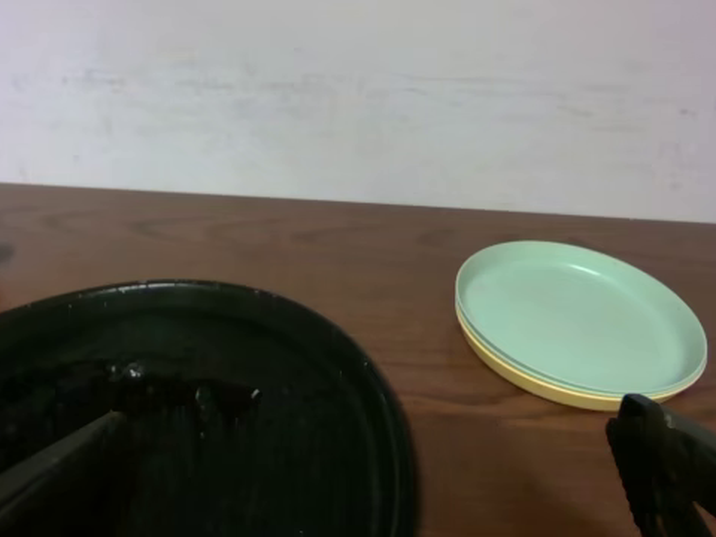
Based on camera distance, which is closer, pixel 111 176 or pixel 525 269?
pixel 525 269

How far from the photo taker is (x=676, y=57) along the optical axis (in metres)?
0.50

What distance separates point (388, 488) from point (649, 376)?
21.6 centimetres

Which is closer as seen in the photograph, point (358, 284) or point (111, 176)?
point (358, 284)

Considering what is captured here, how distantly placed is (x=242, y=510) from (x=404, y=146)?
1.449ft

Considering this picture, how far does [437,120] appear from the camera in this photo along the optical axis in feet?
1.85

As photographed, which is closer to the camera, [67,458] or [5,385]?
[67,458]

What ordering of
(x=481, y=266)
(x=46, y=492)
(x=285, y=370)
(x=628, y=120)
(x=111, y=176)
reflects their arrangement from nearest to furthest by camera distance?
1. (x=46, y=492)
2. (x=285, y=370)
3. (x=481, y=266)
4. (x=628, y=120)
5. (x=111, y=176)

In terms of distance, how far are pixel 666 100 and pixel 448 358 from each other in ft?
1.32

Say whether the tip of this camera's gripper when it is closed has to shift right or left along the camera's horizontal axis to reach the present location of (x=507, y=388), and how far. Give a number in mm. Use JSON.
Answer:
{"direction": "right", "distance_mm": 107}

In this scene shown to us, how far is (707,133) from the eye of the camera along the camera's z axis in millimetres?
537

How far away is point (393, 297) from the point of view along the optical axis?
17.49 inches

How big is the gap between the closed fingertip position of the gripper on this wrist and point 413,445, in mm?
223

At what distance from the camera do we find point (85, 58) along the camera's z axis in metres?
0.57

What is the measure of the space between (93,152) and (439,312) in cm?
50.4

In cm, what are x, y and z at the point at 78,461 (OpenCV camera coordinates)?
(-4.7, 3.2, 8.1)

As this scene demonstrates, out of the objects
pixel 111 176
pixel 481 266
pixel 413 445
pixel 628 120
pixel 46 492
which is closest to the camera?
pixel 46 492

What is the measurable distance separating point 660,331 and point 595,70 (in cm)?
29.7

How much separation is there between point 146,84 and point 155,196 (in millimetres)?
140

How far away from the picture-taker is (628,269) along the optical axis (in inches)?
17.01

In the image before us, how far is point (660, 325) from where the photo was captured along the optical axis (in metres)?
0.39

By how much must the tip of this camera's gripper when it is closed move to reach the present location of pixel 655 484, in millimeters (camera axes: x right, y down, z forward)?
(46, -1, -20)

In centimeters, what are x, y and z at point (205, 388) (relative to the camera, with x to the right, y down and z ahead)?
(-10.6, 8.4, 33.8)

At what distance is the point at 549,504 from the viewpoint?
268 mm

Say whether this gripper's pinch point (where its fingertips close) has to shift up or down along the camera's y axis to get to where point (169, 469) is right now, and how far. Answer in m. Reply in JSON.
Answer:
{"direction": "down", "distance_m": 0.083}

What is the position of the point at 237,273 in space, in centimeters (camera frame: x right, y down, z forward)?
(-11.7, 0.5, 47.4)

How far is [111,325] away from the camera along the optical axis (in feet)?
1.28
